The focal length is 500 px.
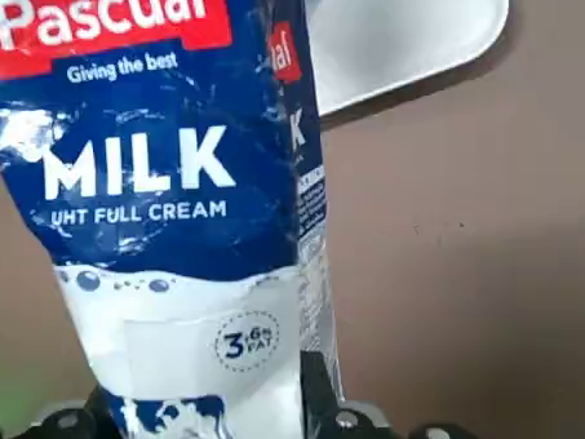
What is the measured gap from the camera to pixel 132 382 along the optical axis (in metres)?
0.101

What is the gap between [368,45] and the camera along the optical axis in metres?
0.332

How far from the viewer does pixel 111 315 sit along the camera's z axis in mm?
93

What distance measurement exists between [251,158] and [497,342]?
30.5cm

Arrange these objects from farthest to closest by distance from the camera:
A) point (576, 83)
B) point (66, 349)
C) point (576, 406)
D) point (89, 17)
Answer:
1. point (66, 349)
2. point (576, 406)
3. point (576, 83)
4. point (89, 17)

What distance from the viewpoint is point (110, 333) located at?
0.095 metres

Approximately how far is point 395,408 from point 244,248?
31.7 centimetres

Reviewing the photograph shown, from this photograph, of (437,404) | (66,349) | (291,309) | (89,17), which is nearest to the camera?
(89,17)

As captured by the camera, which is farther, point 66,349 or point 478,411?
point 66,349

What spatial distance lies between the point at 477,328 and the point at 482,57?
0.175 meters

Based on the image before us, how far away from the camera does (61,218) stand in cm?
8.5

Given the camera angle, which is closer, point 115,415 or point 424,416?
point 115,415

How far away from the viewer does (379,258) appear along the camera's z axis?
357 mm

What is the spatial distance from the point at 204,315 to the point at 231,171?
0.029 m

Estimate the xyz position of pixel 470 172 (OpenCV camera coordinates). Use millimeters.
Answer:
(114, -31, 331)

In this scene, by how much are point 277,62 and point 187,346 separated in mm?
58

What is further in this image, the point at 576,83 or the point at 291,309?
the point at 576,83

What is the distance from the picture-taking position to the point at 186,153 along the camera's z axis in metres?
0.084

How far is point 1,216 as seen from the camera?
0.468m

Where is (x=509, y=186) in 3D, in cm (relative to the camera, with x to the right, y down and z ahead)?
(13.5, -2.1, 32.5)

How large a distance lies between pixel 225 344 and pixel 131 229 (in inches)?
1.17

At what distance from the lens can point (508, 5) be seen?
0.301m

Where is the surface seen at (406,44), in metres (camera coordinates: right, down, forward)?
(0.073, -0.113, 0.324)
